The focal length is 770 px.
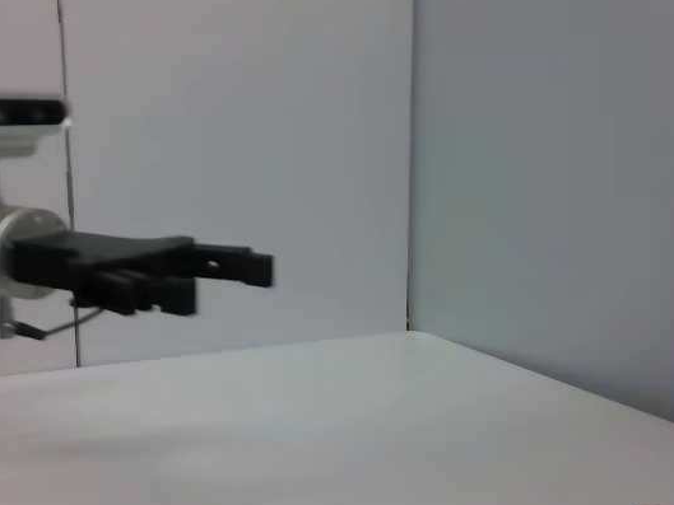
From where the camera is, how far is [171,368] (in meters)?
0.802

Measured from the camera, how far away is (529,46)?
0.771 metres

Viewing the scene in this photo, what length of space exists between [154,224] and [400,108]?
12.86 inches

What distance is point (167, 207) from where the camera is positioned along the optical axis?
825 millimetres

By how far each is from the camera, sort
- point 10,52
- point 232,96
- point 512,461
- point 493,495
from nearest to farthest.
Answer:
point 493,495 < point 512,461 < point 10,52 < point 232,96

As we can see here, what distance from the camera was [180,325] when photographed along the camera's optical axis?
2.783ft

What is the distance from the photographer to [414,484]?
514 millimetres

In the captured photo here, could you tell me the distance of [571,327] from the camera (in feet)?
2.473

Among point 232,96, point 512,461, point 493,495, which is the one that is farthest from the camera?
point 232,96

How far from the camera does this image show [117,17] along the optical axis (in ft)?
2.548

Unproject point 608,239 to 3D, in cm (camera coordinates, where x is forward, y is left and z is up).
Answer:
(70.7, -24.7, 1.2)

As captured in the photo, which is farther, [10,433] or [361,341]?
[361,341]

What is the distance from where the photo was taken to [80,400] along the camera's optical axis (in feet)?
2.280

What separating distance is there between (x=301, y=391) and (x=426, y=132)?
0.370 metres

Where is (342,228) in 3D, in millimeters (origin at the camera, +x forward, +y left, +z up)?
(921, -6, 29)

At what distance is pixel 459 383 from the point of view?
748 mm

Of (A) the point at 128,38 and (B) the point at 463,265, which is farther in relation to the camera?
(B) the point at 463,265

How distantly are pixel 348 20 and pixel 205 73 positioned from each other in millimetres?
182

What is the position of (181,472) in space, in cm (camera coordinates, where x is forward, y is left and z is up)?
(53.1, 10.7, -15.2)

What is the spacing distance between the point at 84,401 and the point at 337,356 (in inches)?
10.85

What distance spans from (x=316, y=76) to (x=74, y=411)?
44.9 cm

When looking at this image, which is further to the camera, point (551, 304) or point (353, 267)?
point (353, 267)

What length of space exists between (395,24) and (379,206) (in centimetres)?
21.5
